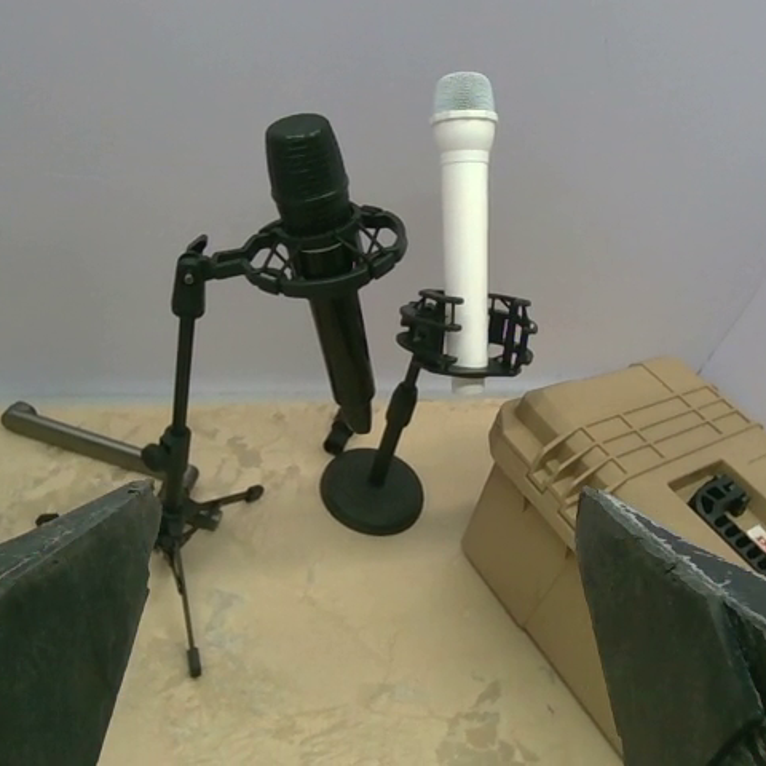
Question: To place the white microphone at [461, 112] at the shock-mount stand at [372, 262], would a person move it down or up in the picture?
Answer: down

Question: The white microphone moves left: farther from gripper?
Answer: No.

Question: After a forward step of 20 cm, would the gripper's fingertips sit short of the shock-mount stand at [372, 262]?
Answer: Yes.

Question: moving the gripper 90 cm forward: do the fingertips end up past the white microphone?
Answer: Yes.

